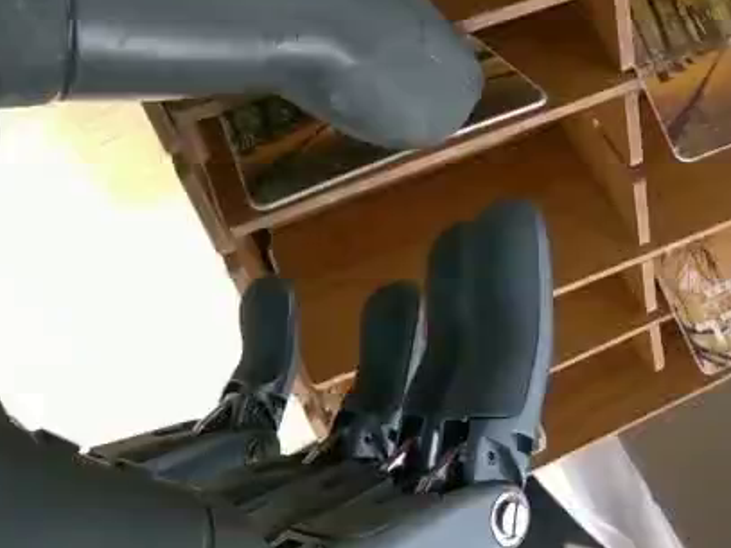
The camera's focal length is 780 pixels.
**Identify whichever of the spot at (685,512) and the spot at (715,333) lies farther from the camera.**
the spot at (685,512)

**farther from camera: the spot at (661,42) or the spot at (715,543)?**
the spot at (715,543)

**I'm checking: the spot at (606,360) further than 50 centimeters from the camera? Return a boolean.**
false

